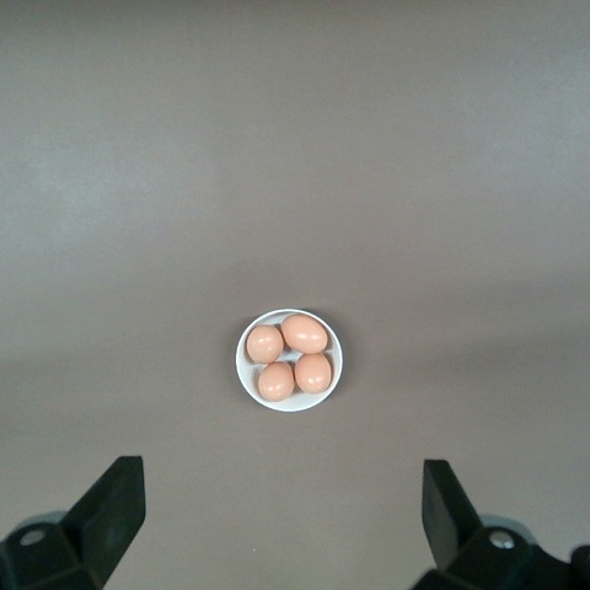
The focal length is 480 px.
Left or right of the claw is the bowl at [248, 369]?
left
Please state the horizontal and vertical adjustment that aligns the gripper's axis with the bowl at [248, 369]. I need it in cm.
left by 6.6 / down by 6.7
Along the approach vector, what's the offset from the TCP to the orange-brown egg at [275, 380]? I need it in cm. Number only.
35.6
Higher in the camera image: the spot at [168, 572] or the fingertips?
the fingertips
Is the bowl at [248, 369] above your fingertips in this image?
yes
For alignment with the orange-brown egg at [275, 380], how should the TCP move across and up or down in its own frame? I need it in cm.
left by 3.3 / down by 7.4
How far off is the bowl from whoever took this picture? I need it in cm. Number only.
54.5
